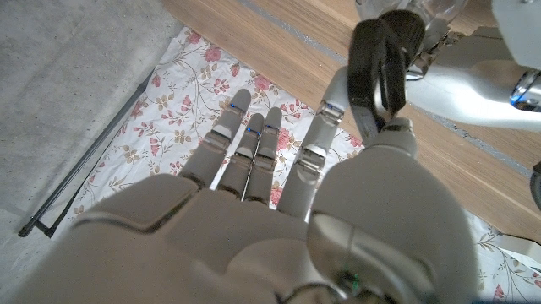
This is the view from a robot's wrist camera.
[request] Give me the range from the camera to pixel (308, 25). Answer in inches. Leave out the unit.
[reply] 14
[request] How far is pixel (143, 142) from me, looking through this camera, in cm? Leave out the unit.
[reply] 65
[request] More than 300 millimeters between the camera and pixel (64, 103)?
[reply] Yes.
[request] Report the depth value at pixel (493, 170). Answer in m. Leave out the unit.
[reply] 0.39
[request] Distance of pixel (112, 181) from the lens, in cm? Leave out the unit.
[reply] 64
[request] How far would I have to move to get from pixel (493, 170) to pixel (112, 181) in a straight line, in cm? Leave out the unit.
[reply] 104
